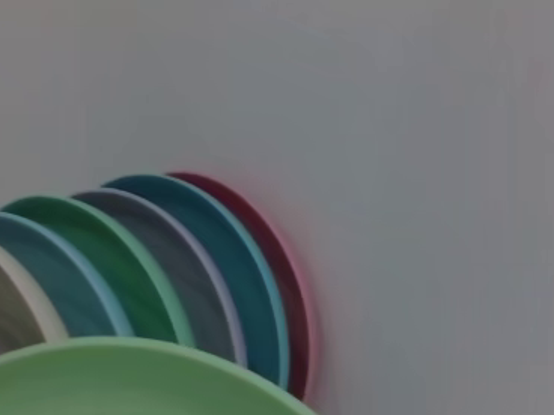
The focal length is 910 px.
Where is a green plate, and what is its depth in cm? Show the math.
Position in the image: (137, 280)
Edge pixels: (39, 195), (194, 339)
Span in pixels = √((194 - 39)² + (339 - 195)²) = 212 px
Physical span ≈ 10.4 cm
Depth = focal length × physical span / span in pixels = 910 × 10.4 / 212 = 44.6 cm
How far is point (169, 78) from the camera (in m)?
0.520
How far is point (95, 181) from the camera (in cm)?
58.1
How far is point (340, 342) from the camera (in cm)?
50.9
